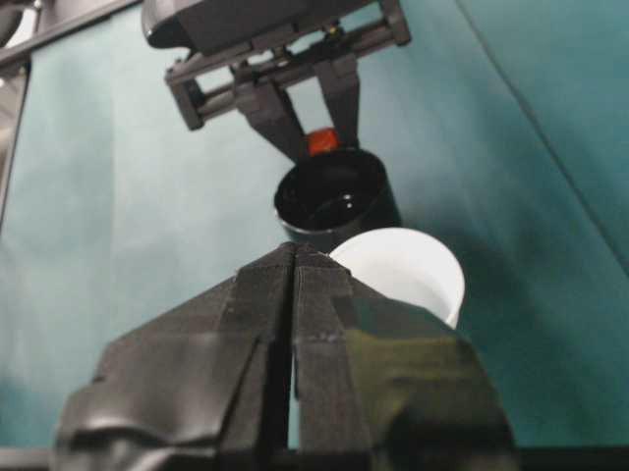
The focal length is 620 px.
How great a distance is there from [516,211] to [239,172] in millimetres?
224

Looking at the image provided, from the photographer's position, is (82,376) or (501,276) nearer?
(501,276)

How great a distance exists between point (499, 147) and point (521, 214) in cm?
6.1

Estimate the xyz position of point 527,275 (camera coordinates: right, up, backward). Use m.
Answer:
(0.121, -0.007, -0.371)

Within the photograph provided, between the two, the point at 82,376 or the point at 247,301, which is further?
the point at 82,376

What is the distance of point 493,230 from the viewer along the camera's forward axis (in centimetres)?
39.7

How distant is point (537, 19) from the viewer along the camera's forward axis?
0.491 m

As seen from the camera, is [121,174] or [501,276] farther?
[121,174]

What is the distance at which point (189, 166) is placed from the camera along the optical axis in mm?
526

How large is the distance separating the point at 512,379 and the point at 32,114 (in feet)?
1.865

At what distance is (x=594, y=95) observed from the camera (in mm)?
431

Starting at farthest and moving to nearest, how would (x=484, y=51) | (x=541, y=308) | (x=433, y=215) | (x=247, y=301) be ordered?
(x=484, y=51), (x=433, y=215), (x=541, y=308), (x=247, y=301)

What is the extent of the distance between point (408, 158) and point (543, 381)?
194mm

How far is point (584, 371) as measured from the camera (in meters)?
0.330

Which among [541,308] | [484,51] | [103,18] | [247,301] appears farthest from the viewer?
[103,18]

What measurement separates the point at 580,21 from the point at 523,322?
267 millimetres

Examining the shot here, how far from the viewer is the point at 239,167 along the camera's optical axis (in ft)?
1.657

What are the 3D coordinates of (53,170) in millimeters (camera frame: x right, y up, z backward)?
(-262, 91, -585)

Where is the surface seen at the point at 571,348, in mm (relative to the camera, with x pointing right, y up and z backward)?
(135, -47, -339)

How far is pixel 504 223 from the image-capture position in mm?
396

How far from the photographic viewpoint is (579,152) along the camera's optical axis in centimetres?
40.9

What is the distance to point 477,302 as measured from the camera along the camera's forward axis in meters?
0.372

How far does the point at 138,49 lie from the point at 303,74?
0.376m
